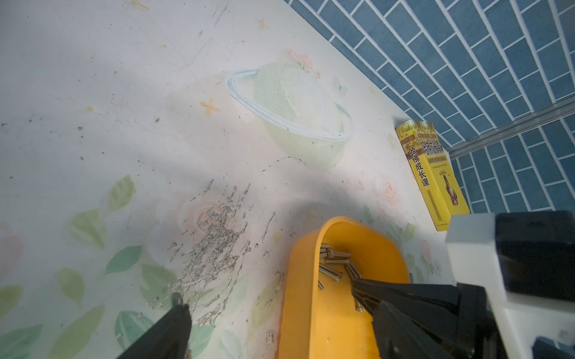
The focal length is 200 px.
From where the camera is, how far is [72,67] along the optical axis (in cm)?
18.3

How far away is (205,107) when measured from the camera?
0.245 metres

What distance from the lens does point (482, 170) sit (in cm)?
70.0

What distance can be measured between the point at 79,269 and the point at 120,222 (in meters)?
0.040

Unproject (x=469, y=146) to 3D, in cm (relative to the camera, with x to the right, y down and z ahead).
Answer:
(69.8, -16.0, 74.6)

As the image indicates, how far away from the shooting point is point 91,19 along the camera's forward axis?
0.203 meters

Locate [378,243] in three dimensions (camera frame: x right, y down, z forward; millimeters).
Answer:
(131, 66, 271)

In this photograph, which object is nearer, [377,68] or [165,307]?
[165,307]

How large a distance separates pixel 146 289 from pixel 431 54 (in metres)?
0.729

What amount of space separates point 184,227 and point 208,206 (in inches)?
1.19

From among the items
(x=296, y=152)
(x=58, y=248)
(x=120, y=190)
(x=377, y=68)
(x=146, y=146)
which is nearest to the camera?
(x=58, y=248)

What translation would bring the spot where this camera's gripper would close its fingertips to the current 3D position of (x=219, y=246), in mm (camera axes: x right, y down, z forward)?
(-63, 2, 113)

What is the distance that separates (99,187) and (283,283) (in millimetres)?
198

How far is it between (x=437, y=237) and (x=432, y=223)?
0.114ft

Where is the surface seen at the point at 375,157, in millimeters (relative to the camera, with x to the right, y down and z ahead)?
(208, -70, 441)

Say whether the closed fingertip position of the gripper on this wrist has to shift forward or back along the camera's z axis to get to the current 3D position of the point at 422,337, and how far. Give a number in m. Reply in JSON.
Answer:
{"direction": "back", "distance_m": 0.027}

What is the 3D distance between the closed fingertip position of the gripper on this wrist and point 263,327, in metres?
0.140

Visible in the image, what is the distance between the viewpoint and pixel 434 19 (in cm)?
45.3

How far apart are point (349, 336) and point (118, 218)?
0.290 metres

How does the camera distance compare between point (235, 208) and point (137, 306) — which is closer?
point (137, 306)

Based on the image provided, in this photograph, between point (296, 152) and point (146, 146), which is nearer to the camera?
point (146, 146)

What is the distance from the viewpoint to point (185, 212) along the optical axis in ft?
0.655

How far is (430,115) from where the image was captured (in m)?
0.671

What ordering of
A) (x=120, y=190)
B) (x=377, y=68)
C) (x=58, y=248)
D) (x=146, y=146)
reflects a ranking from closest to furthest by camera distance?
(x=58, y=248) < (x=120, y=190) < (x=146, y=146) < (x=377, y=68)

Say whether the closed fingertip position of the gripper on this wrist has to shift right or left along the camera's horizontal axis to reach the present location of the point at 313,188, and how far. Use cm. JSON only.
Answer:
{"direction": "right", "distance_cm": 4.9}

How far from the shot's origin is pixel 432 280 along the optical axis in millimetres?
427

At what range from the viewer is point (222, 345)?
0.607 ft
